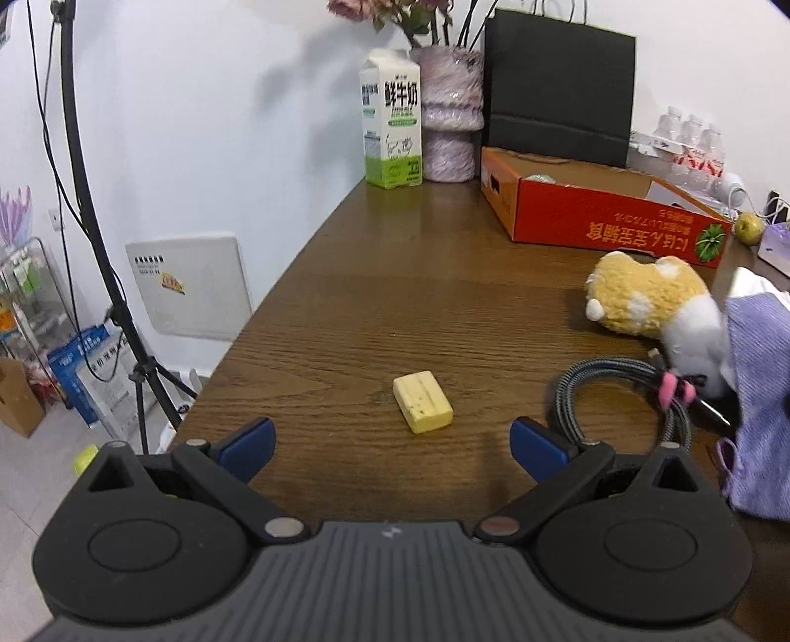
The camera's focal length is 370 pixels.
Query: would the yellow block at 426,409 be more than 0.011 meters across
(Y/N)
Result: Y.
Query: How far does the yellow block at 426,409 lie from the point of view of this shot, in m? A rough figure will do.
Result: 0.18 meters.
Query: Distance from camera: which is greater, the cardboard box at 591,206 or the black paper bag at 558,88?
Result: The black paper bag.
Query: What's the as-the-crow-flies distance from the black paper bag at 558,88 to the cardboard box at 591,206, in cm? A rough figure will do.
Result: 30 centimeters.
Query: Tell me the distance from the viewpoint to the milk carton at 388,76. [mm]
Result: 456 millimeters.
